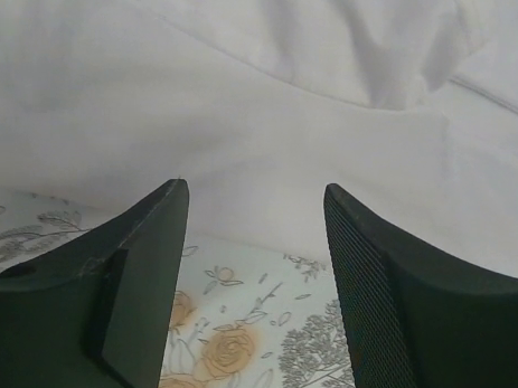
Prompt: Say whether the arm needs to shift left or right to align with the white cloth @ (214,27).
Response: left

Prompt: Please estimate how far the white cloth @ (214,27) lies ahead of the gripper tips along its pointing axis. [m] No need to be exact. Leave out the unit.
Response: 0.08

